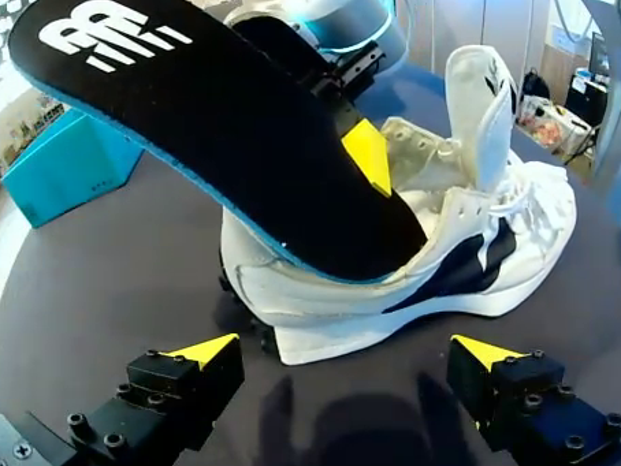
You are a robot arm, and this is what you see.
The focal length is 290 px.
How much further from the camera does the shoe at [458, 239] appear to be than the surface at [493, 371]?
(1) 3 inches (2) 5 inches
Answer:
(1) 3 inches
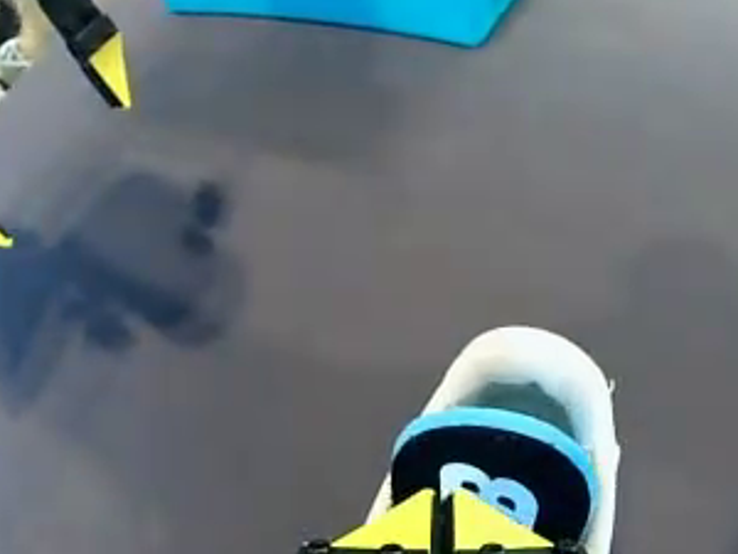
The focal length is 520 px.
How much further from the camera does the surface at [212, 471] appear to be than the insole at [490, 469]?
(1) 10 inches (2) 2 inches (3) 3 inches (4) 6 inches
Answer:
(4) 6 inches
